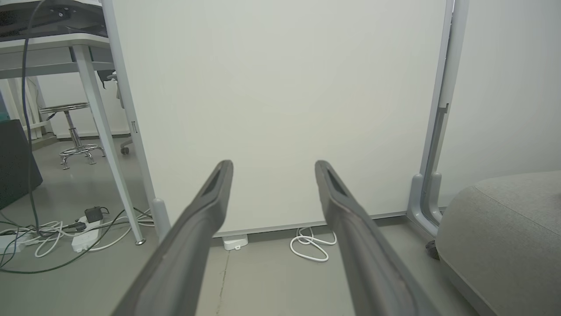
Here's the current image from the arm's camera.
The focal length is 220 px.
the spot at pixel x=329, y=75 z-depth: 0.655 m
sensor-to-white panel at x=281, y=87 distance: 0.651 m
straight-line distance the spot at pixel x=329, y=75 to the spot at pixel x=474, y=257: 0.600 m
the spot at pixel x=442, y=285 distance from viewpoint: 0.632 m
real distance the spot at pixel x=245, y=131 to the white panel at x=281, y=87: 0.175 m
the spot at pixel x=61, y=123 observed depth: 2.814 m
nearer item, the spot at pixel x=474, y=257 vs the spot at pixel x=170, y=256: The spot at pixel x=170, y=256
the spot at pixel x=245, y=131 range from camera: 0.683 m
